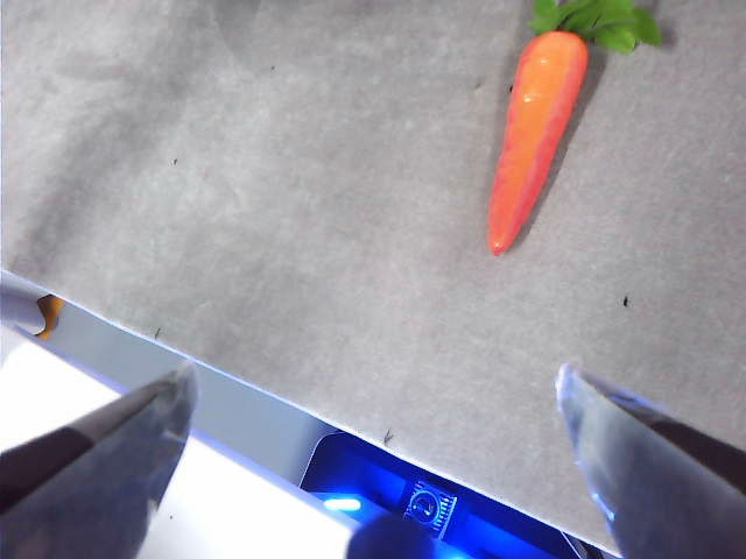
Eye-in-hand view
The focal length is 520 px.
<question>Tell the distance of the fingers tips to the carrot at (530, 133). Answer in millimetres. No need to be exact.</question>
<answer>234</answer>
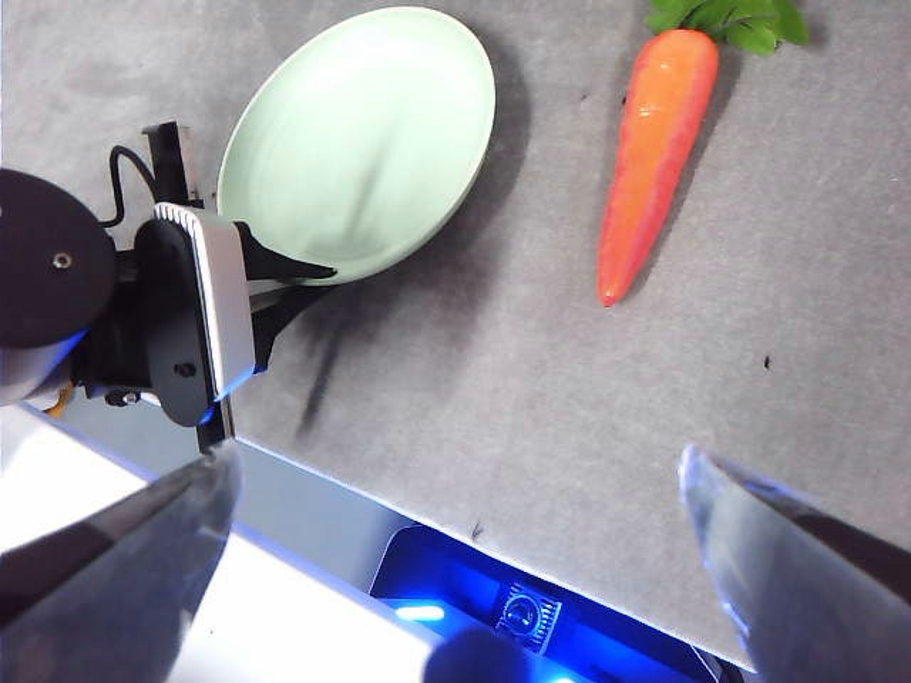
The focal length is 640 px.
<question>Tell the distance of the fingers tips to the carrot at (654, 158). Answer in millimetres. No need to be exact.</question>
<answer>232</answer>
